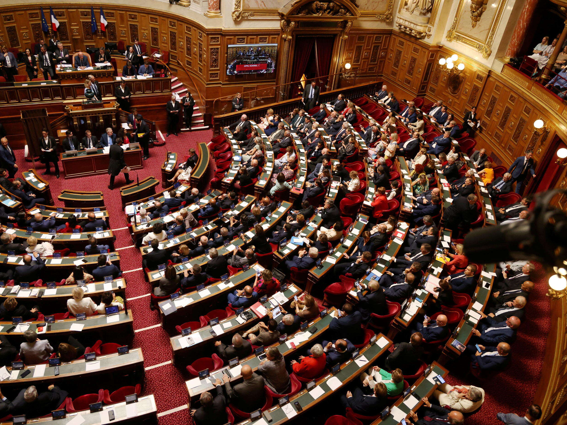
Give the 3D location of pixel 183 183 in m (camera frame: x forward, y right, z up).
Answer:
(11.58, -2.90, 0.85)

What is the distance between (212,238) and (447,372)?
5.65 m

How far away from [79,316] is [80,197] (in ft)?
16.0

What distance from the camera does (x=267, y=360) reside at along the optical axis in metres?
5.96

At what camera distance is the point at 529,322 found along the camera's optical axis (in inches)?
312

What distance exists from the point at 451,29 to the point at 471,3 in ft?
4.43

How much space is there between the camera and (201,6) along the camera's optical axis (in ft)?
49.8

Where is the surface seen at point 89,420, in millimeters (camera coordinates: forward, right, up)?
(5234, -2553, -2741)

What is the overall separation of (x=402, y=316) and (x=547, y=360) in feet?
8.83

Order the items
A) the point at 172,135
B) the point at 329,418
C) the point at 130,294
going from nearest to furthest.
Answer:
1. the point at 329,418
2. the point at 130,294
3. the point at 172,135

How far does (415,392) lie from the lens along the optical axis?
578 cm

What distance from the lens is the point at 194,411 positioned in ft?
17.4

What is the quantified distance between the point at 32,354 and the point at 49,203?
6167mm

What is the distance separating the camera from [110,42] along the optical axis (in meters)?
17.4

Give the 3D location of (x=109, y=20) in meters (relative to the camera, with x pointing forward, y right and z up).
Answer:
(17.20, -7.55, 8.30)

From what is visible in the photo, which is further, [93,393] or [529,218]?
[93,393]

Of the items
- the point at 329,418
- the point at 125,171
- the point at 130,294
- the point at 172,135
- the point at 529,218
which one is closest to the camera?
the point at 529,218

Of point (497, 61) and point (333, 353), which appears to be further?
point (497, 61)

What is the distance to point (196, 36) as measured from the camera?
16.0 metres

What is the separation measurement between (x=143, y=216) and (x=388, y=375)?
22.5 feet

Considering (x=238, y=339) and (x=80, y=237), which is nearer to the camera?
(x=238, y=339)

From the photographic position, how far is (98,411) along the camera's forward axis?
5368 millimetres

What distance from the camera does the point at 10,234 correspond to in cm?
864
